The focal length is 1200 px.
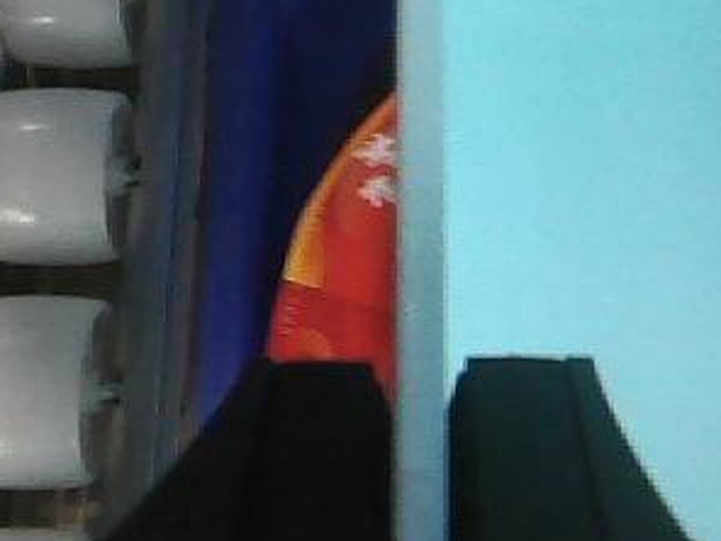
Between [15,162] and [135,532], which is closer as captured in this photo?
[135,532]

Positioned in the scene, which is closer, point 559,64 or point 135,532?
point 135,532

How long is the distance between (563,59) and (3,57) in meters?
0.12

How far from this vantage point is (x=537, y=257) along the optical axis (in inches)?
8.52

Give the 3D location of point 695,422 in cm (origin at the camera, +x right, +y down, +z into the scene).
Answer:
(5.7, 2.6, 21.2)

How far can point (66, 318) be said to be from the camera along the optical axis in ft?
0.79

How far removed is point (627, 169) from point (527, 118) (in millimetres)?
20

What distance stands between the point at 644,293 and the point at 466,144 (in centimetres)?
4.1

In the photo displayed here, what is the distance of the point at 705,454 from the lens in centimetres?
21.1

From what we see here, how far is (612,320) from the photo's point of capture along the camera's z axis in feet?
0.70

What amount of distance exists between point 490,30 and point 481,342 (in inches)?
2.27

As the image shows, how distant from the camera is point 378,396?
0.353ft

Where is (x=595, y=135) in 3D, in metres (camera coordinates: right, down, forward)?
(0.042, -0.024, 0.216)

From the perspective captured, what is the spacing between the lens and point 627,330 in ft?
0.70

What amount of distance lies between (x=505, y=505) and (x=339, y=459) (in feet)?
0.05

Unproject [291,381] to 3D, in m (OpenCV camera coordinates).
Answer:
(-0.006, 0.010, 0.108)

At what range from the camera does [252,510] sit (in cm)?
9.2

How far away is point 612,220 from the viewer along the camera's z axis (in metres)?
0.21

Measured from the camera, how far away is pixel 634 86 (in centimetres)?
21.6
